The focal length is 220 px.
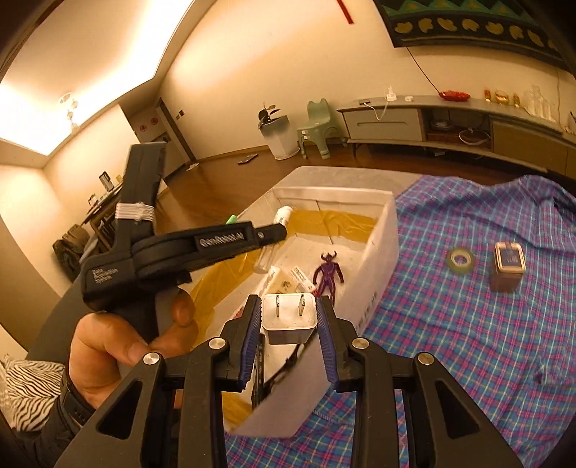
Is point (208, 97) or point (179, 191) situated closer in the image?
point (208, 97)

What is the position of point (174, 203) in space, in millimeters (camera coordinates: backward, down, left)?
(-2930, -594, 1682)

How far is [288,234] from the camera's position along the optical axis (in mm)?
439

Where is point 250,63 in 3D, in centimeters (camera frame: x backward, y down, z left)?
(-184.7, -202.1, 42.6)

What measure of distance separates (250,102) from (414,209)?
271.6 cm

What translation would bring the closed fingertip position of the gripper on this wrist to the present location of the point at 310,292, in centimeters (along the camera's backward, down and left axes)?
(-19.2, 3.4, -3.2)

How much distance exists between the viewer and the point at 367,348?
2.76 inches

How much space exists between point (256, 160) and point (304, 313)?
288.8cm

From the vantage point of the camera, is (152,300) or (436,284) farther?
(436,284)

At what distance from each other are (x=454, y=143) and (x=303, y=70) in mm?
1461

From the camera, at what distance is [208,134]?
3.572m

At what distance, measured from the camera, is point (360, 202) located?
0.944 feet

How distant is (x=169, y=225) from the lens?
2330 millimetres

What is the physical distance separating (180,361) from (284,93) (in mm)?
2491

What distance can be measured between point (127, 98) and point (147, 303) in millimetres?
5080

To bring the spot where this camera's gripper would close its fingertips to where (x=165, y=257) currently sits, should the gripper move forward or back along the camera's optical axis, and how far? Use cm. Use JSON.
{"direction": "back", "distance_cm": 2.5}

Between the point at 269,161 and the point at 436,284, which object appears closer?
the point at 436,284

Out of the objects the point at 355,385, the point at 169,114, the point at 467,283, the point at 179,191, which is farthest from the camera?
the point at 169,114

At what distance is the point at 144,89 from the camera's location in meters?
2.956

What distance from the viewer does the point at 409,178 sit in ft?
1.503

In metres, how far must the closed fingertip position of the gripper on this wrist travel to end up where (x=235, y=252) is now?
0.048

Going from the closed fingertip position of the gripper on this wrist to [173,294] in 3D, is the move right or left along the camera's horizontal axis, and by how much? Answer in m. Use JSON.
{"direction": "left", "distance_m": 0.083}

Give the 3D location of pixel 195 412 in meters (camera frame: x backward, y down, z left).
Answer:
(-0.042, 0.044, 0.024)

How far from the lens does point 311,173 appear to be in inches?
26.41

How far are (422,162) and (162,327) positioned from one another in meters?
1.680

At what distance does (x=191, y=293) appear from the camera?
0.308 m

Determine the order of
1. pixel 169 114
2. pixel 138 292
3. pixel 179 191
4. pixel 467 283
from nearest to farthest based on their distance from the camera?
pixel 138 292
pixel 467 283
pixel 179 191
pixel 169 114
